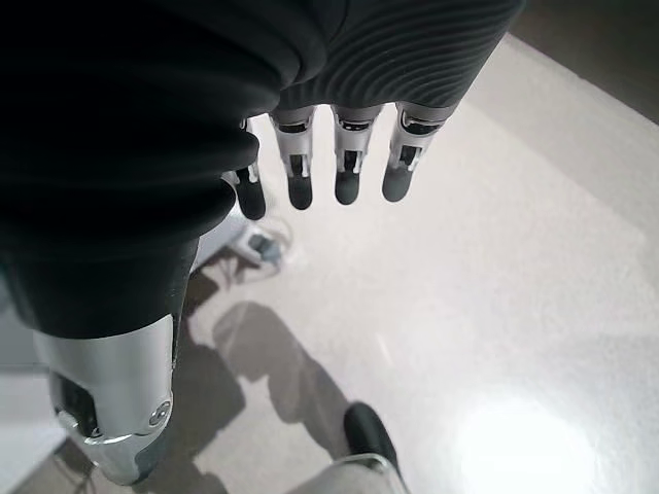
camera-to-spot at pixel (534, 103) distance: 65 centimetres
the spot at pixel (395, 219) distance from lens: 65 centimetres
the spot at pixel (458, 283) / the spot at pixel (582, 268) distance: 20 centimetres
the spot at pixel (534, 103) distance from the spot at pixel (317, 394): 73 centimetres
